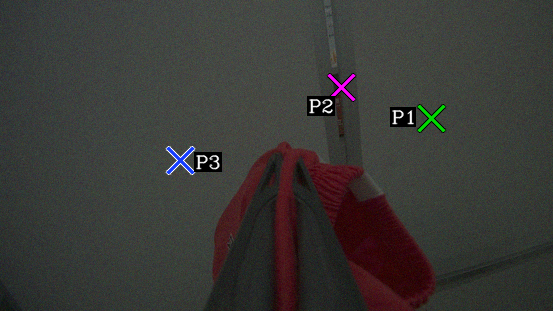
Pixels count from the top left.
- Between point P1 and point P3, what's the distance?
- Approx. 60.6 cm
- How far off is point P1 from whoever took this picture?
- Approx. 49.6 cm
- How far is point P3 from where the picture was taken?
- Approx. 49.1 cm
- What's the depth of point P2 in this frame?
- Approx. 47.0 cm
